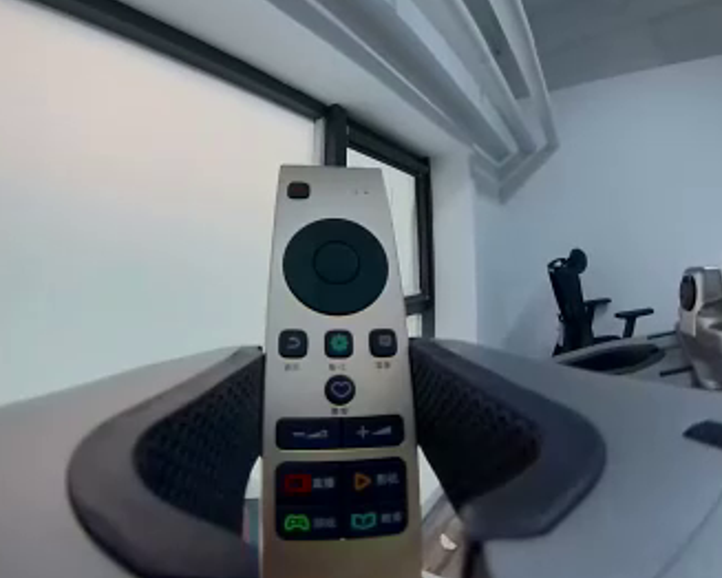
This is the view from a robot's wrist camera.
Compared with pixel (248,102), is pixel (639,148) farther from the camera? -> yes
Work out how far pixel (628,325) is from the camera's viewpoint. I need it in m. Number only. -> 1.79
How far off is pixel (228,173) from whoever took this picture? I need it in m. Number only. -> 0.95
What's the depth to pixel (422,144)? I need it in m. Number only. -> 1.72
